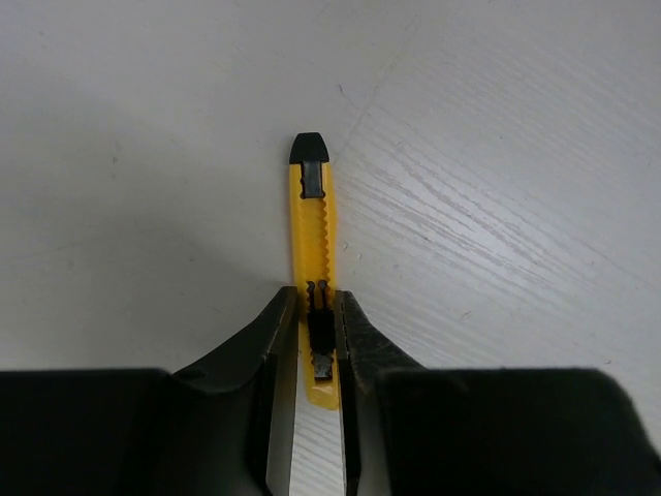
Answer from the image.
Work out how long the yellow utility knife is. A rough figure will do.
Around 0.10 m
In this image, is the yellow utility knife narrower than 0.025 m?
Yes
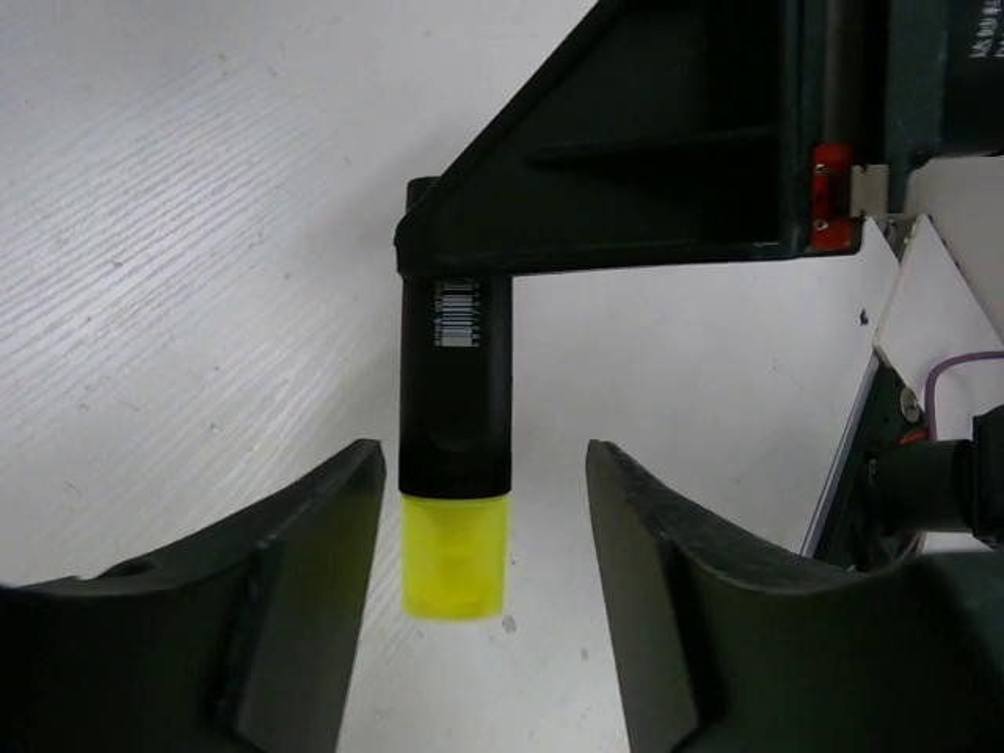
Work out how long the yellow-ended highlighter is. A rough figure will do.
Around 0.08 m
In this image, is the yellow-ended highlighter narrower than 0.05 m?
Yes
